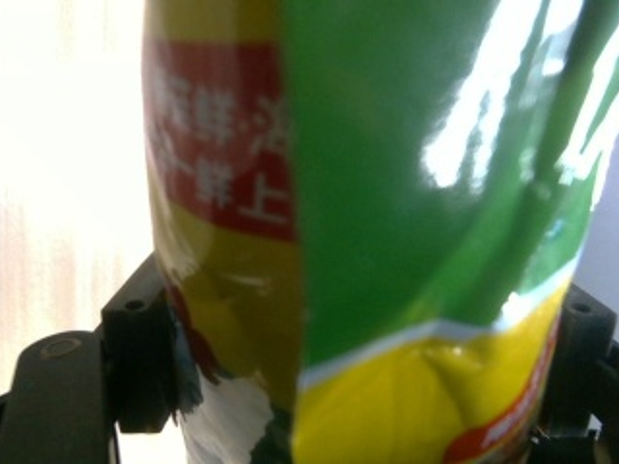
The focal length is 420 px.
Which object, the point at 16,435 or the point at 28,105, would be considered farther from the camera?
the point at 28,105

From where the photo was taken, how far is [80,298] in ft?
0.633

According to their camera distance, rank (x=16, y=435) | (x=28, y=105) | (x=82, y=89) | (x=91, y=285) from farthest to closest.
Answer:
(x=91, y=285) → (x=82, y=89) → (x=28, y=105) → (x=16, y=435)

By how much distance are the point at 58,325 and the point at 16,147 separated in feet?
0.259

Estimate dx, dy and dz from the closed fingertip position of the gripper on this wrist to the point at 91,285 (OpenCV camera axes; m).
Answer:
(-0.111, 0.019, 0.088)

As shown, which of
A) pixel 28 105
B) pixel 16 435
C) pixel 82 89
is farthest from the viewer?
pixel 82 89

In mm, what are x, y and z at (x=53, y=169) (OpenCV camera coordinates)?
(-105, -26, 168)

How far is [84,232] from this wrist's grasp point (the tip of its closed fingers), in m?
0.135

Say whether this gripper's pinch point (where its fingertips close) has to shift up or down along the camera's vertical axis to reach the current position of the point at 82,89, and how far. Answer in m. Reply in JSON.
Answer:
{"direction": "up", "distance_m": 0.069}

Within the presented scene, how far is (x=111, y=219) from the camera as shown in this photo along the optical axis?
209 mm

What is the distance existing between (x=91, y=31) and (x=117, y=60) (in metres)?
0.020

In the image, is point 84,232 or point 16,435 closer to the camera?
point 16,435

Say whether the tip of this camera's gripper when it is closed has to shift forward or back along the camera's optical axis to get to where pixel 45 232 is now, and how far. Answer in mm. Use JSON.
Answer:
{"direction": "forward", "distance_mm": 56}

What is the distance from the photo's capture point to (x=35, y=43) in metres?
0.153

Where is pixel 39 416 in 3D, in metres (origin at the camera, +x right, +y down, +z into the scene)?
(-0.036, 0.025, 0.055)

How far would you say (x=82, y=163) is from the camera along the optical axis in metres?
0.184

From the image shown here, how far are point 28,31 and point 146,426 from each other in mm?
150

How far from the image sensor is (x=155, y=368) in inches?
3.01

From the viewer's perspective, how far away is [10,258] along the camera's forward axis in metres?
0.153

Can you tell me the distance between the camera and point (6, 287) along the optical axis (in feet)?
0.501

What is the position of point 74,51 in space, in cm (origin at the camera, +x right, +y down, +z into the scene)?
(-9.9, -7.6, 17.3)

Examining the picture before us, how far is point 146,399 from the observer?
7.7 centimetres

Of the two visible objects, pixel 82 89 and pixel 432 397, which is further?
pixel 82 89

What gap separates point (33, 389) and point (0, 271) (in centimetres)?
11.6

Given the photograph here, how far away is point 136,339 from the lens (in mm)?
74

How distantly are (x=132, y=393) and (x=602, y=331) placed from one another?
0.086 metres
